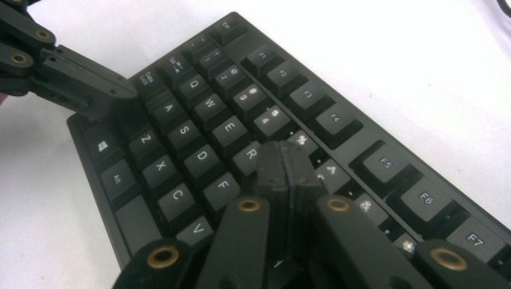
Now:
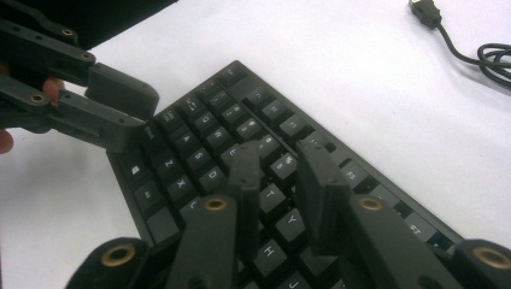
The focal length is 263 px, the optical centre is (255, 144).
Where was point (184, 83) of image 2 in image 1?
[169, 38]
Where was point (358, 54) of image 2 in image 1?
[383, 12]
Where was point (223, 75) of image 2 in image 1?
[217, 29]
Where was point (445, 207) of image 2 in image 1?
[496, 206]
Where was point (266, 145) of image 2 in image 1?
[273, 119]
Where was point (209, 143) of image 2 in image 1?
[198, 115]
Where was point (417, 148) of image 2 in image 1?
[459, 130]
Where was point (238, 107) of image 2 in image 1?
[235, 70]
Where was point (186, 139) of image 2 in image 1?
[168, 108]
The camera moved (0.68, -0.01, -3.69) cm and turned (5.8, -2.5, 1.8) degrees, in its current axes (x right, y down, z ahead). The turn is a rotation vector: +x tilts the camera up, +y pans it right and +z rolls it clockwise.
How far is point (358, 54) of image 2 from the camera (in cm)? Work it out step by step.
Same point in image 1: (383, 12)
Lens distortion: small
Corrected for the turn = (383, 12) rotated by (-5.8, 2.5, -1.8) degrees = (388, 37)
Parallax in x = 388 − 358 = 30 px
Pixels from centre = 388 − 255 = 133 px
Depth = (focal length × move right − pixels from centre × move ahead) ÷ parallax = (263 × 0.68 − 133 × (-3.69)) ÷ 30 = (178.84 − (-490.77)) ÷ 30 = 669.61 ÷ 30 = 22.3 cm
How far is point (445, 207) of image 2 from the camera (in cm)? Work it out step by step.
Same point in image 1: (496, 206)
Lens distortion: small
Corrected for the turn = (496, 206) rotated by (-5.8, 2.5, -1.8) degrees = (528, 230)
Parallax in x = 528 − 445 = 83 px
Pixels from centre = 528 − 255 = 273 px
Depth = (focal length × move right − pixels from centre × move ahead) ÷ parallax = (263 × 0.68 − 273 × (-3.69)) ÷ 83 = (178.84 − (-1007.37)) ÷ 83 = 1186.21 ÷ 83 = 14.3 cm
